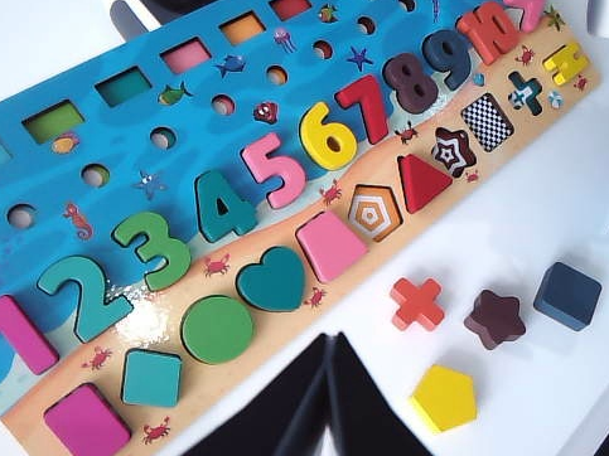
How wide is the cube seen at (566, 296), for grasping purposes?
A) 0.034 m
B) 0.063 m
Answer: A
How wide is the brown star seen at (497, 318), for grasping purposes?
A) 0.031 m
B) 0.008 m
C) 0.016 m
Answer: A
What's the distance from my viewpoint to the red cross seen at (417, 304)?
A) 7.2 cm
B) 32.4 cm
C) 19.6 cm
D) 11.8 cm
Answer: B
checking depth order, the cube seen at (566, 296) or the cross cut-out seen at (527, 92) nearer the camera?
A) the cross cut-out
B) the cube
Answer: B
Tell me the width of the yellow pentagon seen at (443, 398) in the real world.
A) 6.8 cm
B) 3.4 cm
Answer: B
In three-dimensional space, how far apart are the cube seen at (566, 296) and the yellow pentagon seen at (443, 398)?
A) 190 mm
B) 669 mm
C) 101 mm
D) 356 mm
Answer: C
